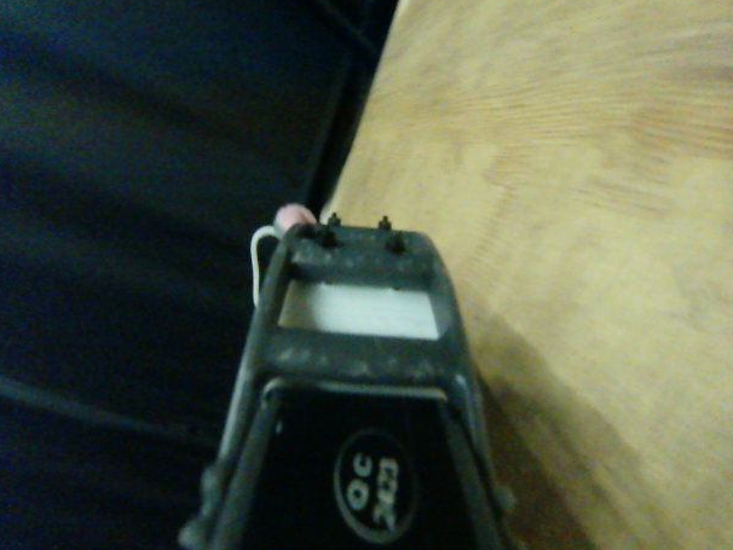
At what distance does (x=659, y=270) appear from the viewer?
11.1cm

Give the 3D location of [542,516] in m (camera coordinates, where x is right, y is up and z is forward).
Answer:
(0.054, -0.075, 0.123)

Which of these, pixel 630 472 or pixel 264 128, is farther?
pixel 264 128

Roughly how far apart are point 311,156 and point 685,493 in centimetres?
75.4

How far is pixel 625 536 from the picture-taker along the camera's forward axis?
10.1 centimetres

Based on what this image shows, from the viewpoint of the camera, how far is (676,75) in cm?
12.2

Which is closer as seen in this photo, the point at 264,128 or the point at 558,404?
the point at 558,404

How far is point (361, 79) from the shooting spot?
0.751 meters

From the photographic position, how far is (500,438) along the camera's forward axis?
0.487ft

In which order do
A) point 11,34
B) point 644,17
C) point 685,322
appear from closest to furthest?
point 685,322 < point 644,17 < point 11,34

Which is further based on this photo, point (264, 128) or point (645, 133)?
point (264, 128)

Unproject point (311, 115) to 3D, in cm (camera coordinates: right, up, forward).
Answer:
(-12.3, 33.2, 73.2)

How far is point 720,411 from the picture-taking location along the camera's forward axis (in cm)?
8.9

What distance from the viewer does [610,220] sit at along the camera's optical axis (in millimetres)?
130

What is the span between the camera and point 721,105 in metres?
0.106

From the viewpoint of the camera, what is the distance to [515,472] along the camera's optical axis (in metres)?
0.137

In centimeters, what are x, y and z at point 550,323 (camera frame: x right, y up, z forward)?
(6.6, -1.8, 14.1)

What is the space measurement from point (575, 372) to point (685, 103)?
92 mm

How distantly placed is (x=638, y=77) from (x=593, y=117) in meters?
0.019

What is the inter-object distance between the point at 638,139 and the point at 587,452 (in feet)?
0.338

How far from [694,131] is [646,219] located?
0.095 ft

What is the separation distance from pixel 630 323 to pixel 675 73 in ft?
0.280

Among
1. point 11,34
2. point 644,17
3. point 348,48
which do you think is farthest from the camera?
point 348,48
